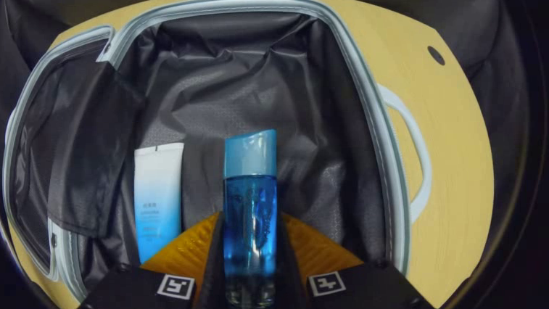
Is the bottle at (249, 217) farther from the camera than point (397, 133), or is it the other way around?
Point (397, 133), it's more distant.
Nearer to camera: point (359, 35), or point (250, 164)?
That's point (250, 164).
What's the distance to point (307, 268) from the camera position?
Around 0.088 m.
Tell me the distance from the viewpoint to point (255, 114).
Point (255, 114) sits about 0.224 m away.
